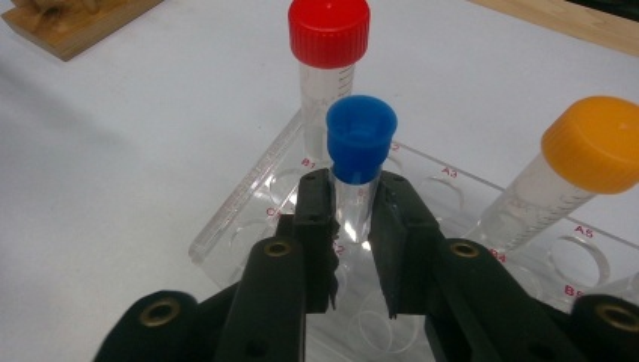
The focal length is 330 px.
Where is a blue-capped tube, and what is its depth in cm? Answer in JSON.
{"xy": [360, 116], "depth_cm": 6.4}
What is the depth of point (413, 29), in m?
0.28
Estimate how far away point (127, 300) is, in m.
0.17
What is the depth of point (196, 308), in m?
0.06
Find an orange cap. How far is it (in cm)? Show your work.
Position in the image: (591, 138)
Endpoints: (590, 98), (590, 190)
Apparent span = 190 - 98 = 92 px
Physical span ≈ 2.1 cm
Distance = focal length * physical span / apparent span = 330 * 2.1 / 92 = 7.5 cm
